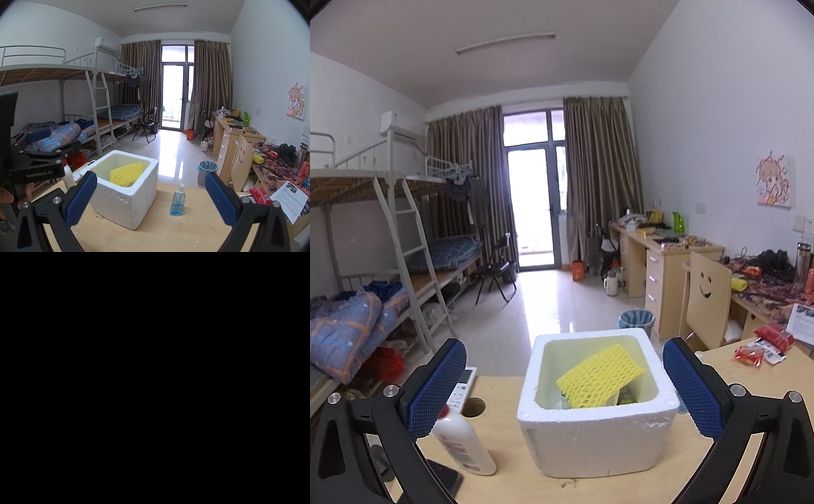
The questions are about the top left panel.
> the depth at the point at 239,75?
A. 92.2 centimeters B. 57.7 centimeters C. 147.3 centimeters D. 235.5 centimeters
D. 235.5 centimeters
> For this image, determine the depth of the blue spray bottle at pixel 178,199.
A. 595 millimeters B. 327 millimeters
B. 327 millimeters
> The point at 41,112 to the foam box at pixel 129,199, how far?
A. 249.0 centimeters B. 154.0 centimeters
A. 249.0 centimeters
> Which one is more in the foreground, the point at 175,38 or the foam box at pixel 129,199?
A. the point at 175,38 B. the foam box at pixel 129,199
B. the foam box at pixel 129,199
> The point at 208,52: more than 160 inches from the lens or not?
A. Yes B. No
B. No
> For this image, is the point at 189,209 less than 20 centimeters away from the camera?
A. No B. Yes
A. No
